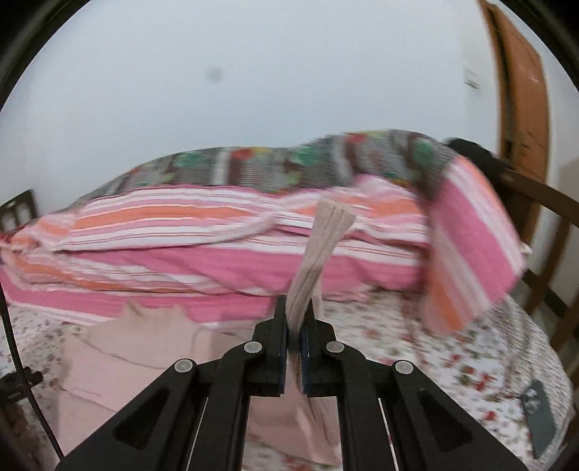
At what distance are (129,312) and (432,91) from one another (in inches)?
39.00

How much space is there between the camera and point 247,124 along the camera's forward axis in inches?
18.76

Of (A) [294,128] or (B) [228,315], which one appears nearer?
(B) [228,315]

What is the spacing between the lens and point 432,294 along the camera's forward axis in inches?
12.97

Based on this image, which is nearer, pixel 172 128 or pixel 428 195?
pixel 428 195

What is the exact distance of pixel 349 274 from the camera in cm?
37.5

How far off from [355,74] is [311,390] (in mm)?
651

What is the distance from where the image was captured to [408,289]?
1.344 feet

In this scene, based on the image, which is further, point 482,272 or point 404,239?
point 404,239

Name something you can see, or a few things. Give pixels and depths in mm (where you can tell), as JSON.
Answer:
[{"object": "garment", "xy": [119, 362], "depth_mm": 260}, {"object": "dark phone", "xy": [539, 417]}]

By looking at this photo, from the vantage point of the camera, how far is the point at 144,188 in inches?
15.86

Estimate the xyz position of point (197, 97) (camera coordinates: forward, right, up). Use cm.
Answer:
(43.7, -24.5, 38.0)

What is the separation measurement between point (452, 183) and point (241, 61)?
1.806ft

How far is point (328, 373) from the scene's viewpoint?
0.07 meters

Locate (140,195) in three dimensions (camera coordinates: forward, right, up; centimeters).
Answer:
(39.1, -33.1, 11.1)

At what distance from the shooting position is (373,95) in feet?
1.54

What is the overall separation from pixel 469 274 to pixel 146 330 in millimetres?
557

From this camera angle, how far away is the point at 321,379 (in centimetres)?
6.7
